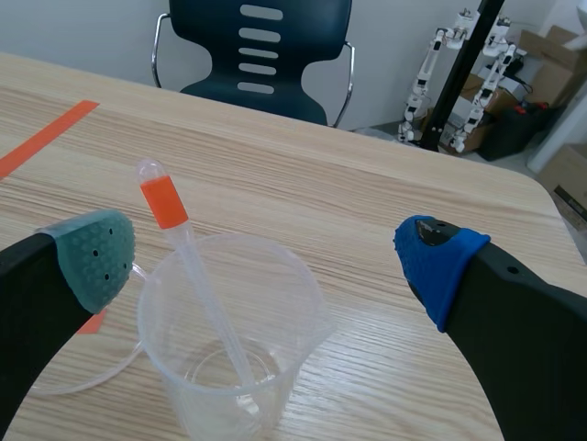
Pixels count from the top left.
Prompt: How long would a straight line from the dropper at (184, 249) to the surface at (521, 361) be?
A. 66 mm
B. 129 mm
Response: B.

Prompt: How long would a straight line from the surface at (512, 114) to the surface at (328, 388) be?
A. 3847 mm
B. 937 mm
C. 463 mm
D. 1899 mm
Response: D.

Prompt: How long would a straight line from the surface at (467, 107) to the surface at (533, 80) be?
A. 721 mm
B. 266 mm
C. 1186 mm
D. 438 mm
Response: D.

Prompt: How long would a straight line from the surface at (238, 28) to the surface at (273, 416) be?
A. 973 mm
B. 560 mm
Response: A.

